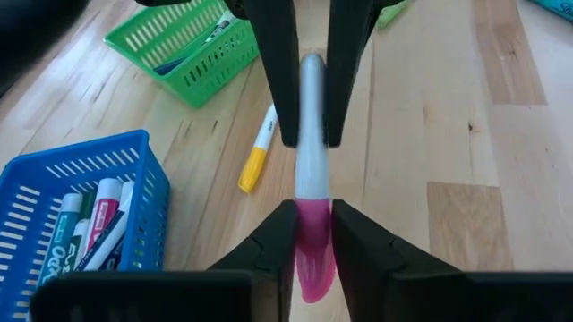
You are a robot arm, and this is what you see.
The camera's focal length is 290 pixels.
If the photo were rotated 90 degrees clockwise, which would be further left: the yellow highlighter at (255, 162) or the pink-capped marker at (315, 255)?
The pink-capped marker
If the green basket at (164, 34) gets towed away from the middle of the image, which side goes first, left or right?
Left
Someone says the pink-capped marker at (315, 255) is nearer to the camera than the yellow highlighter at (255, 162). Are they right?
Yes
